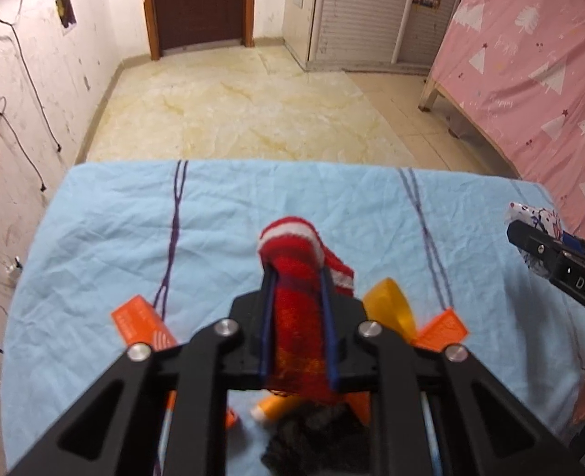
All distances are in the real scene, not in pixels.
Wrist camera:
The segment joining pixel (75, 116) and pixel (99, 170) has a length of 1.418 meters.
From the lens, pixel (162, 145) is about 1.315 meters away.
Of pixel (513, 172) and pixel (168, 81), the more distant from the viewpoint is pixel (168, 81).
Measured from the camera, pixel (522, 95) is 0.941 meters away.
